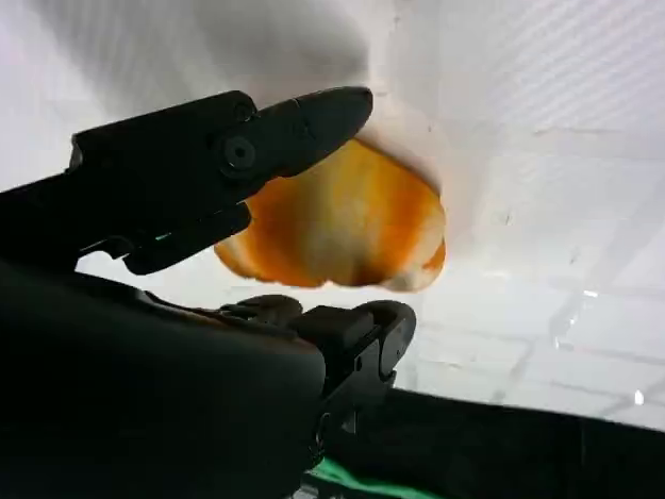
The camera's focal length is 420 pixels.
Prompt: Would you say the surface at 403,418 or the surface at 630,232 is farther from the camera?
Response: the surface at 403,418

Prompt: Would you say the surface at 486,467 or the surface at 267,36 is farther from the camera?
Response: the surface at 486,467

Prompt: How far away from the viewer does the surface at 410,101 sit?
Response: 5.4 in

